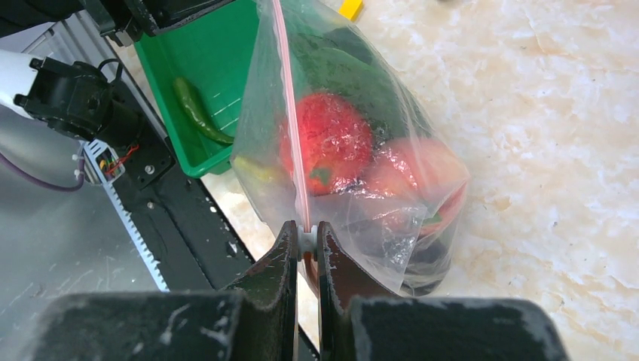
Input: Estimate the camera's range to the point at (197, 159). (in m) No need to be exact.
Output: 0.43 m.
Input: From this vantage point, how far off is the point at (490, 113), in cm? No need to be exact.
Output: 40 cm.
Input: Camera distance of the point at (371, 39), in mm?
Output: 457 mm.
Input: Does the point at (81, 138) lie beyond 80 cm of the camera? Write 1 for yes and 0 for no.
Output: 0
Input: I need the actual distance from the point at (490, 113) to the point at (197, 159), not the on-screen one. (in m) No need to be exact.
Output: 0.38 m.
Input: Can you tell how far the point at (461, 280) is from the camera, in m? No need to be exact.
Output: 0.37 m.
